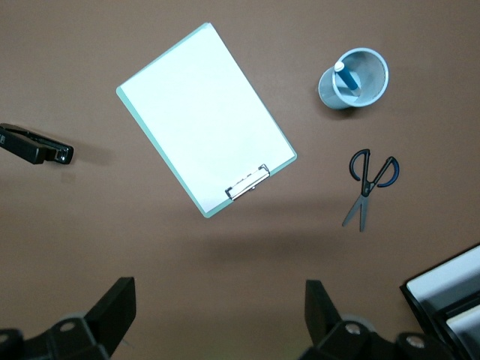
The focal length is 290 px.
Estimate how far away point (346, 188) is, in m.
0.573
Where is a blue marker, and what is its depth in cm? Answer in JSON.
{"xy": [340, 69], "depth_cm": 44.0}
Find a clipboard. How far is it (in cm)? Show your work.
Position in the image: (192, 100)
Endpoints: (161, 55), (254, 188)
Size in the image = √((254 − 161)² + (188 − 55)²) = 162 px
Actual size ≈ 31.0 cm
Distance from the camera = focal length × actual size ÷ size in the image = 290 × 31.0 ÷ 162 = 55.5 cm
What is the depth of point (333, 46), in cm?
54.2
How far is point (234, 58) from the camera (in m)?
0.548
